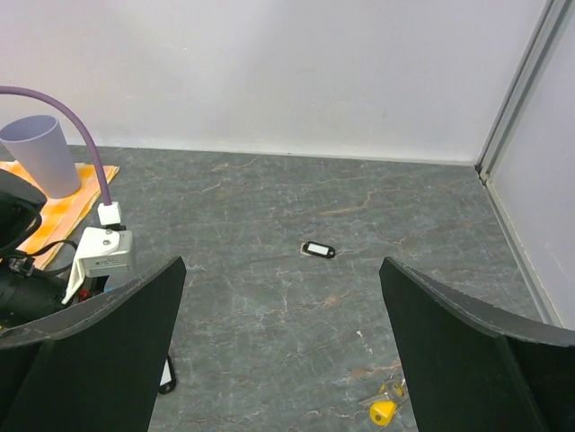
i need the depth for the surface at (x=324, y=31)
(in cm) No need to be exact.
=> It's roughly 58cm from the lens.
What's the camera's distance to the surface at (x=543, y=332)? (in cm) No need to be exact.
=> Depth: 7cm.
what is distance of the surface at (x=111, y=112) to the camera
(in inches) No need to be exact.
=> About 29in.
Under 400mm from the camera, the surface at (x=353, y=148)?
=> no
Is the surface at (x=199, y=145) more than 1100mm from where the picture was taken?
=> no
